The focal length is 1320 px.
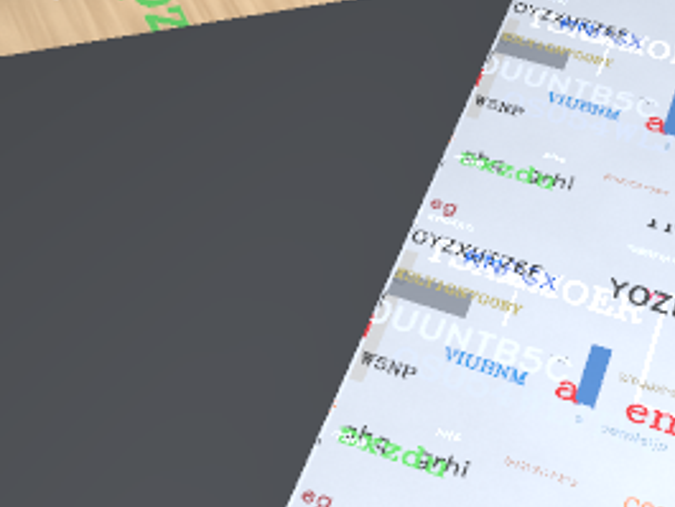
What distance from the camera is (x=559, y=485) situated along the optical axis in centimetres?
26.4

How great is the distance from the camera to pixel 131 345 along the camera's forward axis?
12.03 inches

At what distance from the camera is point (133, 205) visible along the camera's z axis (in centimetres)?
33.2

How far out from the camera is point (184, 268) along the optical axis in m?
0.320

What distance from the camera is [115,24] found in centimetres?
37.6

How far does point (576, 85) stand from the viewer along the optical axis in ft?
1.097
